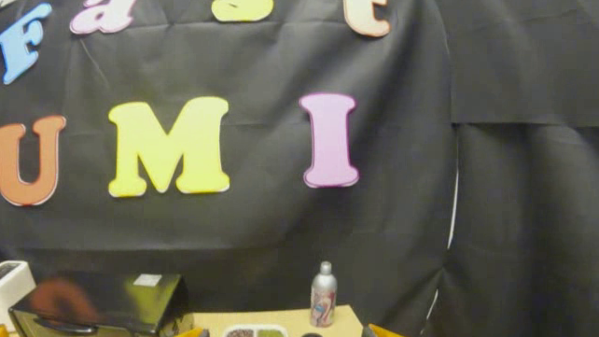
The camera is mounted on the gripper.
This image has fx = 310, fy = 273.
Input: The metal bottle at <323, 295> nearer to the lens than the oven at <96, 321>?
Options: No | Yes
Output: No
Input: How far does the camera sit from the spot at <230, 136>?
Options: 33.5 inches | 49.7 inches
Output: 33.5 inches
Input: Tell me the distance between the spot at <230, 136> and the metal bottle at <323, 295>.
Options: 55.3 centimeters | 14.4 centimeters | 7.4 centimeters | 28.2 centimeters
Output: 55.3 centimeters
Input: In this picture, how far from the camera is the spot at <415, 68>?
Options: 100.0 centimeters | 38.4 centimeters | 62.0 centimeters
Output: 100.0 centimeters
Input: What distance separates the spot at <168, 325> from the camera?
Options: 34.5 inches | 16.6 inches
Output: 16.6 inches
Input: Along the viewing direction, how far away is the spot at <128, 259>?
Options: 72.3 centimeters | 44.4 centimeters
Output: 72.3 centimeters
